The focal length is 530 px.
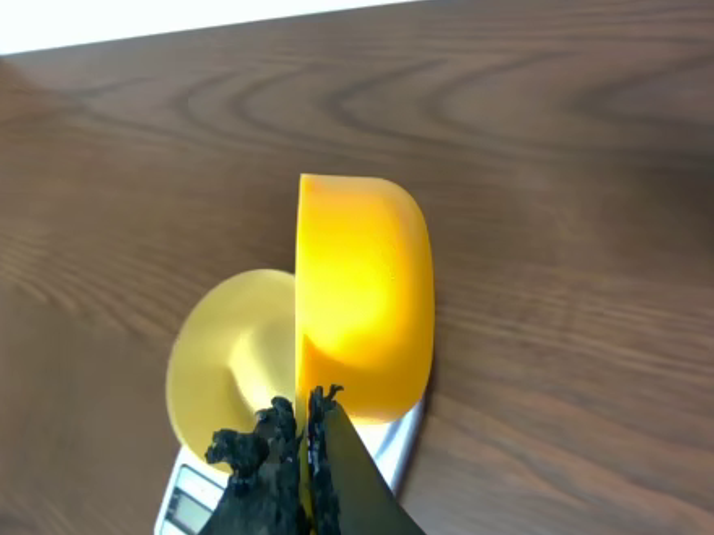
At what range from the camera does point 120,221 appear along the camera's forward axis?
0.521m

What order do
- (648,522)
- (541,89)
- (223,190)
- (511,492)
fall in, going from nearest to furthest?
(648,522)
(511,492)
(541,89)
(223,190)

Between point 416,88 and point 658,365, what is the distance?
0.258m

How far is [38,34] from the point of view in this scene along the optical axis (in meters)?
0.711

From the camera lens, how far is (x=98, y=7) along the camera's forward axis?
601 millimetres

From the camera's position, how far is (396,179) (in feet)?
1.326

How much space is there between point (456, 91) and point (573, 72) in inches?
3.10

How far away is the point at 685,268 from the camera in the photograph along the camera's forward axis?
0.312 m

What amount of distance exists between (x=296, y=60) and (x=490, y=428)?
367 mm

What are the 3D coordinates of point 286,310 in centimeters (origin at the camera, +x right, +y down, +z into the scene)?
(-4.6, 2.7, 33.4)

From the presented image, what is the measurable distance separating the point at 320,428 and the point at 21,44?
3.038ft

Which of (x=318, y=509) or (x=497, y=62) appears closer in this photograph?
(x=318, y=509)

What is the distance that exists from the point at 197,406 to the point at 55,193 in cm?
41.0

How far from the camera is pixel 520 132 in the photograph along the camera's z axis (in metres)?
0.379

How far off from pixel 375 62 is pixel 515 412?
0.303 metres

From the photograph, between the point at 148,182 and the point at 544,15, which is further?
the point at 148,182

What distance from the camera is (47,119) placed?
66.1 cm

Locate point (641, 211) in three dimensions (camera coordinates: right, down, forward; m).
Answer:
(0.165, -0.033, 0.330)

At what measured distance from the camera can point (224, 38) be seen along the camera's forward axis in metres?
0.558

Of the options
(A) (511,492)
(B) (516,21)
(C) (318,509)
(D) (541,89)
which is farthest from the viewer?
(B) (516,21)

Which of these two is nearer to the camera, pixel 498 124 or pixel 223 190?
pixel 498 124

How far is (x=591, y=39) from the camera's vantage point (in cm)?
38.2

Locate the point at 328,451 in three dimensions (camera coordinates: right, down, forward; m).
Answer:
(-0.004, 0.027, 0.077)
